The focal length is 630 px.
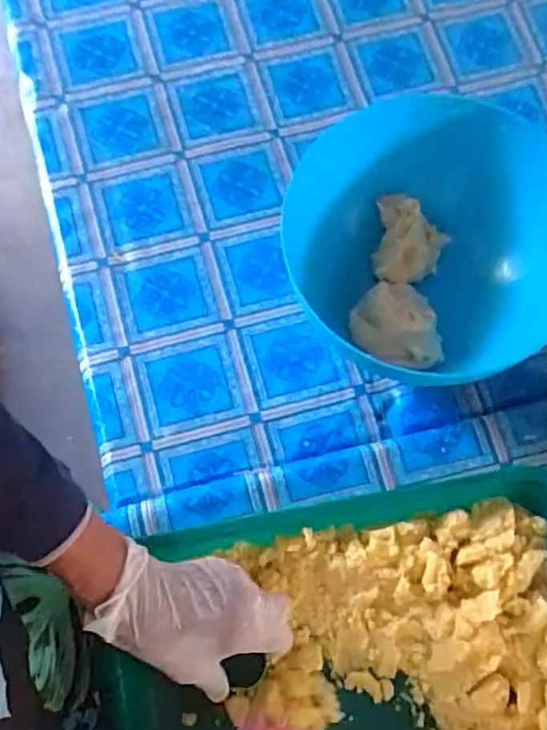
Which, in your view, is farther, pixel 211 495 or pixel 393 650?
pixel 211 495

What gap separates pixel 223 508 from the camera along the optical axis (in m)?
0.500

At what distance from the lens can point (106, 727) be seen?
20.12 inches

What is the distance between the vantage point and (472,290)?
0.575 m

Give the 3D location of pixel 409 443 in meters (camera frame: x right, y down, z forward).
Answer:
(0.116, 0.070, 0.531)

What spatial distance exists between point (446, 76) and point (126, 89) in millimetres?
325

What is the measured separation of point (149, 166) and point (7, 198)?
830 mm

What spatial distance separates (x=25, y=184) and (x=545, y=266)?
112.9cm

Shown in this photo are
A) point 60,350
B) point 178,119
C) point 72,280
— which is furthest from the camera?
point 60,350

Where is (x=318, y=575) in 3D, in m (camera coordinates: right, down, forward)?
(0.034, 0.162, 0.457)

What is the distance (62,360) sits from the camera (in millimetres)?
1385

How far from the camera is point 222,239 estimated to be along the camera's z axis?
0.639m

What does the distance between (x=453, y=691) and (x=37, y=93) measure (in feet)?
2.262

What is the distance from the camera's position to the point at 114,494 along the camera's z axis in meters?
0.543

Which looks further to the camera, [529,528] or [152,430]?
[152,430]

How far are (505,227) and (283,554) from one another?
1.106ft

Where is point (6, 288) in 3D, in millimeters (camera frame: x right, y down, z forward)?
(-561, -146, 1384)

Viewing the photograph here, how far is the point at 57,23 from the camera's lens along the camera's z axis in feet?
2.422

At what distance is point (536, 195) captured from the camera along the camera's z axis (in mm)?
552

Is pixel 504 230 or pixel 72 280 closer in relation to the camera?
pixel 504 230

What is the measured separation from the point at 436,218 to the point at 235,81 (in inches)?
10.30

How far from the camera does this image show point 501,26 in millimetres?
716

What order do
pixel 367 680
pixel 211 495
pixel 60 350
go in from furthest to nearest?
pixel 60 350 > pixel 211 495 > pixel 367 680
